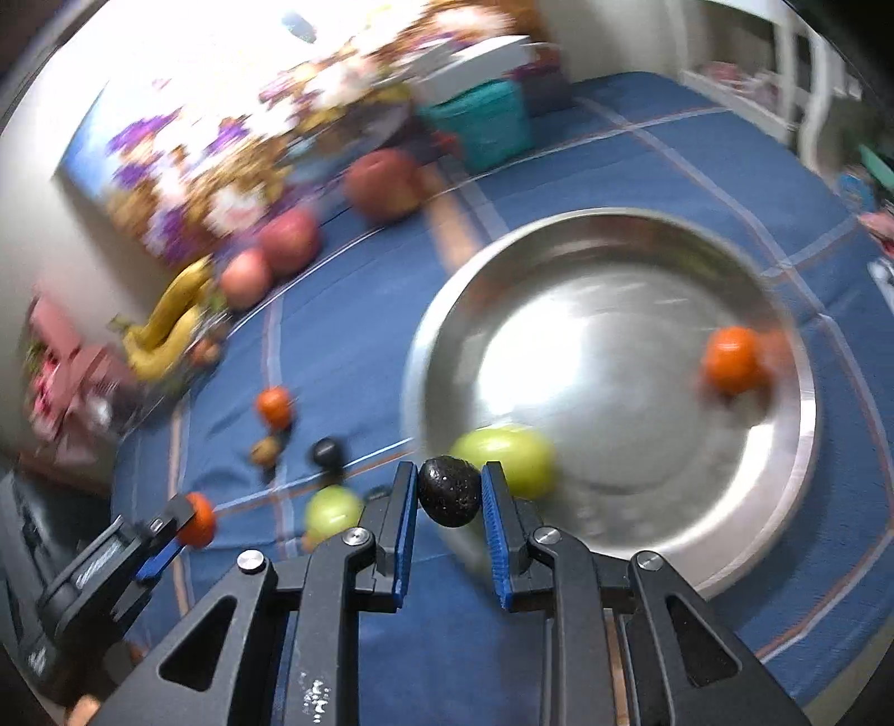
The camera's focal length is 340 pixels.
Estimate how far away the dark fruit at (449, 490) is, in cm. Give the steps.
Physical size ≈ 2.6 cm
Opposite edges: (449, 455), (449, 528)
Size in pixels = 528 - 455 = 73 px
Distance from the camera = focal length * physical size / size in pixels = 340 * 2.6 / 73 = 12.1 cm
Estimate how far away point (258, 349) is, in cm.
32.8
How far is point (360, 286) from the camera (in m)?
0.29
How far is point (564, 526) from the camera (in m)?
0.16
